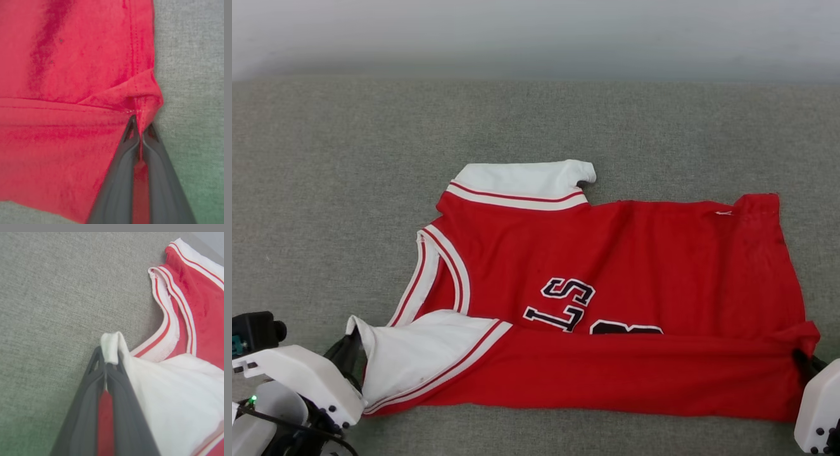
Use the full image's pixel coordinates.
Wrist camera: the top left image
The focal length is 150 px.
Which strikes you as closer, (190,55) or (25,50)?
(190,55)

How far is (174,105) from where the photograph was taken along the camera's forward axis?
9.7 centimetres

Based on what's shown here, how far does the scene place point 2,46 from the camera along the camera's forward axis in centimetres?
14.5

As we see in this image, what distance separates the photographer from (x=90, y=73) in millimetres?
116

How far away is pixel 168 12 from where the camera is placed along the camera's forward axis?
0.11 m

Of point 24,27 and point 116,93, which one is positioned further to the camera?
point 24,27

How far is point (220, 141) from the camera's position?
86mm

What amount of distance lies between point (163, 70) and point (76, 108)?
66 millimetres

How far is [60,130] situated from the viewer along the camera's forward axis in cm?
11.4

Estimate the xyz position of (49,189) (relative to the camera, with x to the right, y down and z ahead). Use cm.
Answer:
(-4.2, 5.3, 11.2)

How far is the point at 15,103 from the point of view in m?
0.13

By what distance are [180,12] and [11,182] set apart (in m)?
0.18

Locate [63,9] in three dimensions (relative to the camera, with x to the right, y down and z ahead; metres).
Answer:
(-0.040, -0.085, 0.132)

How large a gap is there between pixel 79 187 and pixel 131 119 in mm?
57

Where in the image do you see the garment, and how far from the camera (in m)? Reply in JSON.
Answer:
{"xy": [49, 56], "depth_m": 0.129}

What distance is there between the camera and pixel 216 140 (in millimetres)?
86

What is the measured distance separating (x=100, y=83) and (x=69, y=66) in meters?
0.03
